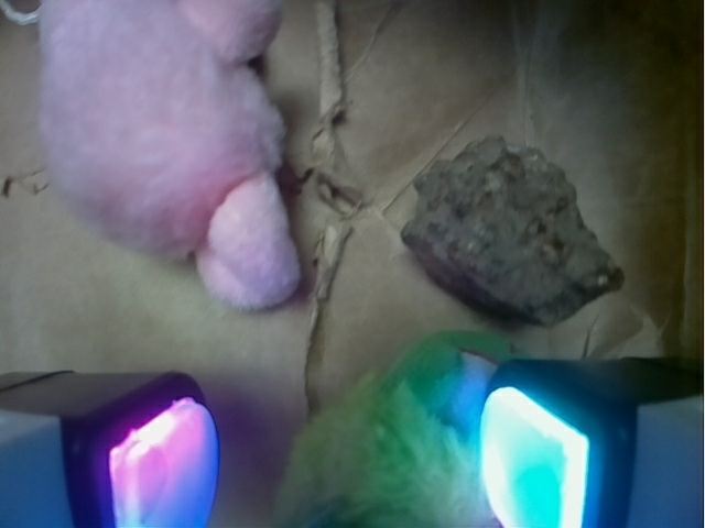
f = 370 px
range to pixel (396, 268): 0.084 metres
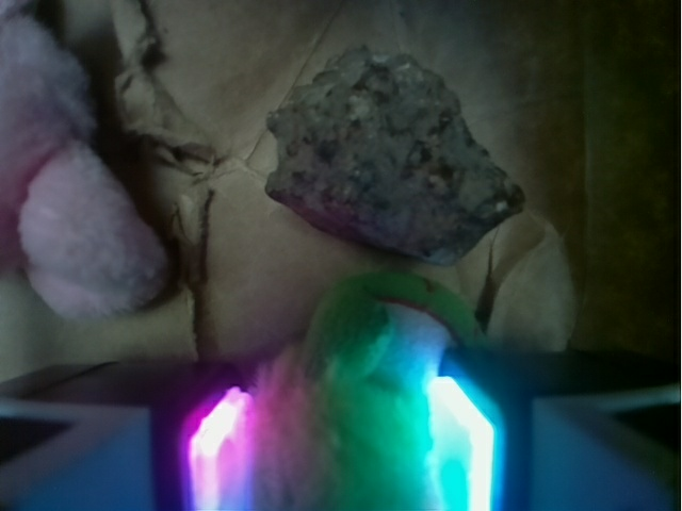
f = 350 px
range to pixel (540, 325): 0.075 metres
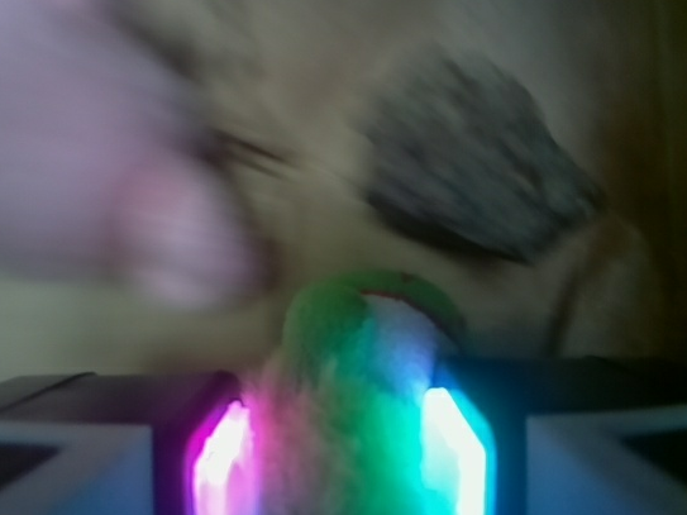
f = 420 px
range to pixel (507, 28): 0.082 metres
